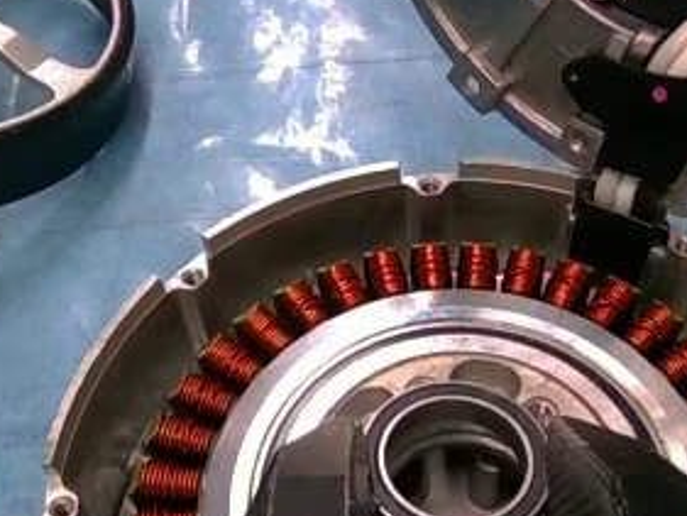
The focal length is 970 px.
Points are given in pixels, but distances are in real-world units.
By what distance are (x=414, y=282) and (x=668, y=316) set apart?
33mm

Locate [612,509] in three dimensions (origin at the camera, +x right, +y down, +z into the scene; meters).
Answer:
(0.022, 0.021, 0.077)

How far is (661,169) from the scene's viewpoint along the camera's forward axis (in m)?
0.119

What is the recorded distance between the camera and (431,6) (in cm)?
13.0

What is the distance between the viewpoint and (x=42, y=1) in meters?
0.210

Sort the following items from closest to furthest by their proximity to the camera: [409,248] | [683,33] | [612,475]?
[612,475]
[683,33]
[409,248]

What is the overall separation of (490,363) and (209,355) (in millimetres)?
35

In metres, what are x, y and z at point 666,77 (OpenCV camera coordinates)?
(0.037, -0.021, 0.114)

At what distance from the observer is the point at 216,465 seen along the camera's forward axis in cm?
11.1

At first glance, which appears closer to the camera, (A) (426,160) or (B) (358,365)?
(B) (358,365)

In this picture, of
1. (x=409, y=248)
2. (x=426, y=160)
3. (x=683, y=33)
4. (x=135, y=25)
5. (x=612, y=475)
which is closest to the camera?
(x=612, y=475)

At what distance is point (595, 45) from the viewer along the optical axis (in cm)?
12.1

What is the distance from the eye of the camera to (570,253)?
132 mm

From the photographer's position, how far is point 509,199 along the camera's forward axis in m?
0.131

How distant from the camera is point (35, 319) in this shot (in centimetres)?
15.9

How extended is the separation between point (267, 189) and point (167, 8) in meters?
0.057

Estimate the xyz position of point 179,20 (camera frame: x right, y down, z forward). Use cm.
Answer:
(-3.4, -4.8, 20.5)

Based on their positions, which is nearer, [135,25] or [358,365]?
[358,365]

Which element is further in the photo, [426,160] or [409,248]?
[426,160]

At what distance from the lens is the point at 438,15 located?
0.426 feet

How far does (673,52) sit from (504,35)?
0.022 meters

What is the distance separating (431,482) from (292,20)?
0.125m
